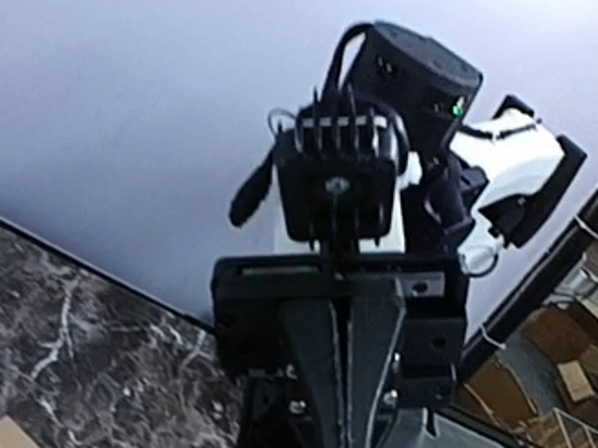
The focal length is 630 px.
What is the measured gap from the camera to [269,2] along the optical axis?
2.185 ft

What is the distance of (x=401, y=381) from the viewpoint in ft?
0.819

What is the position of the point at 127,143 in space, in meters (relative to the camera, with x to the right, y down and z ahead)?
(-0.207, -0.099, 0.739)

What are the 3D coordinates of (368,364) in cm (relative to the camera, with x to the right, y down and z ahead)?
(2.4, 4.8, 20.9)

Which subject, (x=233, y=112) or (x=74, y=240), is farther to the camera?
(x=74, y=240)

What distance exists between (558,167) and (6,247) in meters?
0.597

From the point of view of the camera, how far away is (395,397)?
0.798 ft

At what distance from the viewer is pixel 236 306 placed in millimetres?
232

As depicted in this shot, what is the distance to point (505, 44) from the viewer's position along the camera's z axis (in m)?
0.677

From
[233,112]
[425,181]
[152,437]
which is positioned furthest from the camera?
[233,112]

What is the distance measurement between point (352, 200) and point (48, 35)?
610 mm

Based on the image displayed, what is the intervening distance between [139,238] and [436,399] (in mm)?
602

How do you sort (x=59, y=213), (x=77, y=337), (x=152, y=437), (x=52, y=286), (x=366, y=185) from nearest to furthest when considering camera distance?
(x=366, y=185) < (x=152, y=437) < (x=77, y=337) < (x=52, y=286) < (x=59, y=213)

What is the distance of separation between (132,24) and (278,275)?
53.4cm

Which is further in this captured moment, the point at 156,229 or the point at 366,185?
the point at 156,229

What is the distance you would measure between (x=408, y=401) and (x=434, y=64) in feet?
0.481

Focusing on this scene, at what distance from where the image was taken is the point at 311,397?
203 mm

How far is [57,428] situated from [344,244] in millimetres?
414

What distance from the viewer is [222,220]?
0.782 meters

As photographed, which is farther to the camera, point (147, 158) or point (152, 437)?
point (147, 158)

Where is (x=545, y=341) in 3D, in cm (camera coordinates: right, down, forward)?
(147.0, 66.9, 348.7)

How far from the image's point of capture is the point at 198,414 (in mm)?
642

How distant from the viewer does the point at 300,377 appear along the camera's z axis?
0.686 feet
